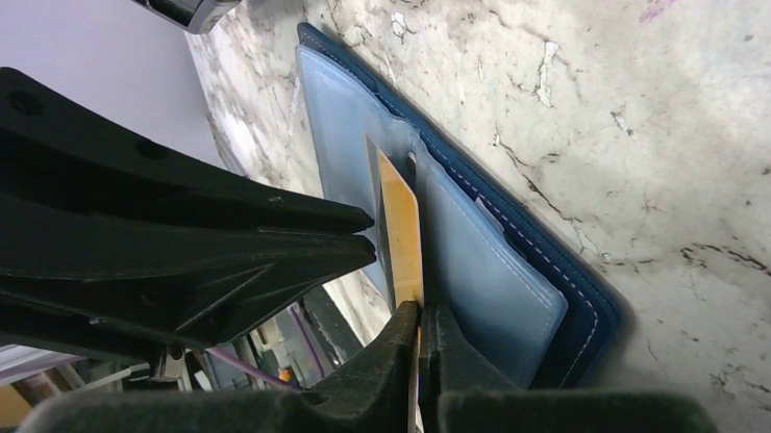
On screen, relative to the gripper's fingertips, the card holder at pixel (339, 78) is higher.
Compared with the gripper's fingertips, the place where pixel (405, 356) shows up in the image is lower.
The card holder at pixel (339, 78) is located 0.084 metres from the end effector's fingertips.
